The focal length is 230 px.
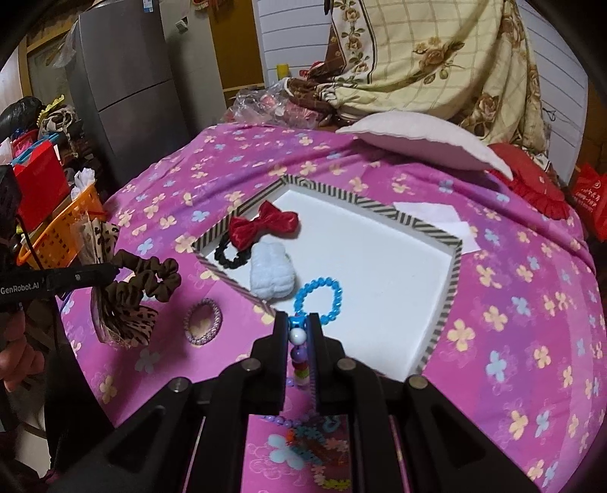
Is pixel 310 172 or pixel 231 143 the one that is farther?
pixel 231 143

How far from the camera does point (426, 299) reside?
25.6 centimetres

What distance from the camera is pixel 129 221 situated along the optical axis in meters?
0.437

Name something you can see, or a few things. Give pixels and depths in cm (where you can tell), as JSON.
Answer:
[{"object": "black hair tie", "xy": [228, 258]}, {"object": "multicoloured bead string", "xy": [297, 348]}, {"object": "red bow", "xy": [263, 223], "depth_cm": 34.7}, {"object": "white fluffy scrunchie", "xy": [271, 276], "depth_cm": 25.2}, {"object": "purple beaded bracelet", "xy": [203, 320]}, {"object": "orange basket", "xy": [57, 234]}]

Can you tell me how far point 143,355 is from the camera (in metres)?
0.241

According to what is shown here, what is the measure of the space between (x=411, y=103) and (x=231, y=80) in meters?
1.088

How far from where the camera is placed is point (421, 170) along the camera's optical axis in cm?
42.9

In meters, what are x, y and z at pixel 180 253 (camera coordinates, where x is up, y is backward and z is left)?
(0.009, -0.360, 0.190)

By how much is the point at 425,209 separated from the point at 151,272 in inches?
16.93

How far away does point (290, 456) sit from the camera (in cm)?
16.2

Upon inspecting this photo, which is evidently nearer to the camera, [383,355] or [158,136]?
[383,355]

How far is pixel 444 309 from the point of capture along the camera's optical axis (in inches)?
8.47

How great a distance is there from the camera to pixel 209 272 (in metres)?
0.325

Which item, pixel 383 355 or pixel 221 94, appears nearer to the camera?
pixel 383 355

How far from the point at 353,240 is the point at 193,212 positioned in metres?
0.317

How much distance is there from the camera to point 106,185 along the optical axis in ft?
3.247

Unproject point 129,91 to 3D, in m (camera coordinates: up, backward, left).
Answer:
(0.909, -0.768, 0.885)

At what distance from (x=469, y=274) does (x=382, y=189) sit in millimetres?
238
